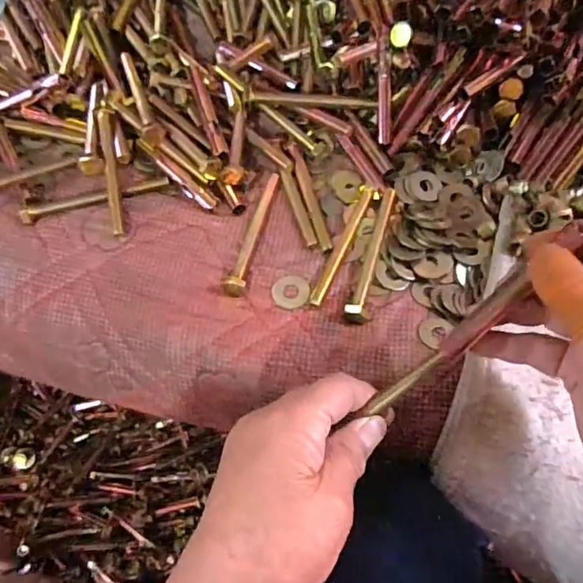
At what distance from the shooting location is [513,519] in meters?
0.264

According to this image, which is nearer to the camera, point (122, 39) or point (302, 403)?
point (302, 403)

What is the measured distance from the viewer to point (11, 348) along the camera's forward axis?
361 millimetres

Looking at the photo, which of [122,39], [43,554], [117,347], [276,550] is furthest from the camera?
[43,554]

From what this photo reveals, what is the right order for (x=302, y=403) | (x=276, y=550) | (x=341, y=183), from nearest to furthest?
(x=276, y=550), (x=302, y=403), (x=341, y=183)

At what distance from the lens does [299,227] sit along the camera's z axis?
35.5cm

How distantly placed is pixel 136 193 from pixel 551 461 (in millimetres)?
320

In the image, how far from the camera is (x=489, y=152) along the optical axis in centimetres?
37.1

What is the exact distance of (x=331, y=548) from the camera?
0.205 metres

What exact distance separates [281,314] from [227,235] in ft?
0.241

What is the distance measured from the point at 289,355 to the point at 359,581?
46.5cm

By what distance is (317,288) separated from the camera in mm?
328

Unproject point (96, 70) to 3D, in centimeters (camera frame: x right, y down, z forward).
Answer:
(-16.0, -18.2, 41.0)

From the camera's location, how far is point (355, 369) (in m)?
0.303

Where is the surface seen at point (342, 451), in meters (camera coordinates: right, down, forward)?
(0.024, 0.074, 0.231)

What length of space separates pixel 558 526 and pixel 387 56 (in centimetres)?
32.2

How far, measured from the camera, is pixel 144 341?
331mm

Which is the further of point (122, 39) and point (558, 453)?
point (122, 39)

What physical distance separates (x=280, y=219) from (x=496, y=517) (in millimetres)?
230

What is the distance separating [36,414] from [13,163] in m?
0.432

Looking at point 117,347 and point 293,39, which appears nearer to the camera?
point 117,347

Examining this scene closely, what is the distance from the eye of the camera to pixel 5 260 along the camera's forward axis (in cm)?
34.6

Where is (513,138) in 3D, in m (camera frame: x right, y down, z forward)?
(0.164, -0.113, 0.367)
